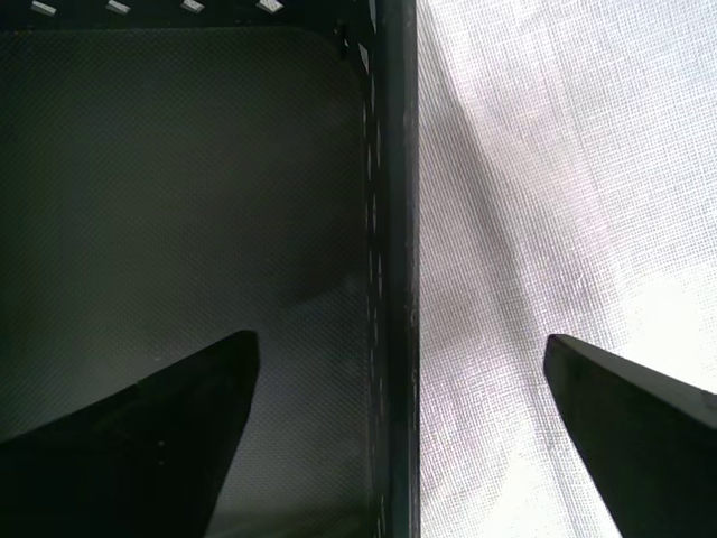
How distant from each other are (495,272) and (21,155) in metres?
0.14

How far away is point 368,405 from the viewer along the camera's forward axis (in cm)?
12.6

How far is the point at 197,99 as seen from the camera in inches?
4.66

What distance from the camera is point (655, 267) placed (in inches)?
4.87

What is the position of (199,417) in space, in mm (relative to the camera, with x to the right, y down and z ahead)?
(-30, 26, 76)

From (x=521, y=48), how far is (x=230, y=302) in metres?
0.11

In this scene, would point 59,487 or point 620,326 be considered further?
point 620,326

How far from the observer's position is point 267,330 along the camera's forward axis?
0.12 metres

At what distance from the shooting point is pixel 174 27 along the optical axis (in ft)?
0.38

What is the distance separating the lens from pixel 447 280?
0.12 metres

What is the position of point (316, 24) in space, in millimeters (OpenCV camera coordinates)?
(-13, -64, 111)

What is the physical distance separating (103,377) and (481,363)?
111mm

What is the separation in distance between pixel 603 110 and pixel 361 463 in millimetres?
123

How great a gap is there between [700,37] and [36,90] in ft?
0.60

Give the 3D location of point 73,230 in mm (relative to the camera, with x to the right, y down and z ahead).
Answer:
(-83, -12, 122)

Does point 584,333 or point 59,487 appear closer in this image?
point 59,487

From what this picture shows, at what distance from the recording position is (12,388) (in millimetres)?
125

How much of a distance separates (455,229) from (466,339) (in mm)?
32

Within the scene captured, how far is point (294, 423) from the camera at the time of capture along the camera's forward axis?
0.416ft

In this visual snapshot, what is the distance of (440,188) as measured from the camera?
12.1 centimetres

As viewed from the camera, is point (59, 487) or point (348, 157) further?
point (348, 157)
